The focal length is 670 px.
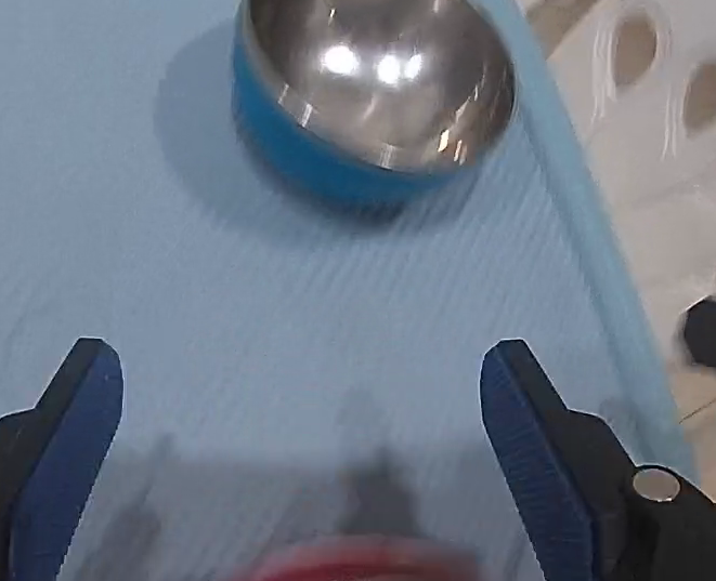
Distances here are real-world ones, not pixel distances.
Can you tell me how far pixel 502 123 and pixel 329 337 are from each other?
0.341 ft

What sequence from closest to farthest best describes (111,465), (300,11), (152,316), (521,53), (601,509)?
(601,509) < (111,465) < (152,316) < (300,11) < (521,53)

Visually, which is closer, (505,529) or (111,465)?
(111,465)

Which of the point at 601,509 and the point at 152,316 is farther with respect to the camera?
the point at 152,316

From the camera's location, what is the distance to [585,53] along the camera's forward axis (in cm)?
40.0

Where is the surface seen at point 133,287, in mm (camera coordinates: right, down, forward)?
(-80, 0, 230)

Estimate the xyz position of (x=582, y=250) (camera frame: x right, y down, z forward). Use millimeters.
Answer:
(113, -17, 321)

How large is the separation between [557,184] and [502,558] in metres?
0.18

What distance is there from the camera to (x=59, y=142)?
0.23 m

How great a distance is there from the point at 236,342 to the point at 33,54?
146mm

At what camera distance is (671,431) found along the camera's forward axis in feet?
1.01

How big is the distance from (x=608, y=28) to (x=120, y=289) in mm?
337

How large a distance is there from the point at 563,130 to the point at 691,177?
97mm

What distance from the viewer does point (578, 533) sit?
7.9 centimetres

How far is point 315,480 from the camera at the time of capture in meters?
0.23

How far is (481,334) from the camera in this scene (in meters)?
0.28

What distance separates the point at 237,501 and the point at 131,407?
4.9cm

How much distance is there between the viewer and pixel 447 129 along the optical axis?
261 mm

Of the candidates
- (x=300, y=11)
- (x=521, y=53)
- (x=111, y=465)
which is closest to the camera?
(x=111, y=465)

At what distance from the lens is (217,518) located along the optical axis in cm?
21.6

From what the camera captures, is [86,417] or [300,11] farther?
[300,11]

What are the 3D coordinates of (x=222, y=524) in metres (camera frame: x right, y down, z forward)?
(-0.044, 0.081, 0.216)

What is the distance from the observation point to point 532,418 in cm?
9.6
